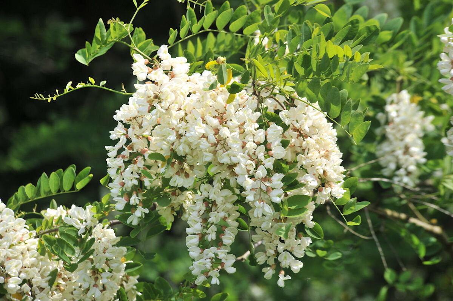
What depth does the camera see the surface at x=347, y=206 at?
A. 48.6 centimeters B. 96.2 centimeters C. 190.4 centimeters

B

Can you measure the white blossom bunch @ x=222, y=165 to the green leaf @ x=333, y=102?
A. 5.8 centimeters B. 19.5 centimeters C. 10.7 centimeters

B

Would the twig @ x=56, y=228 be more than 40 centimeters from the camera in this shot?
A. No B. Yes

B

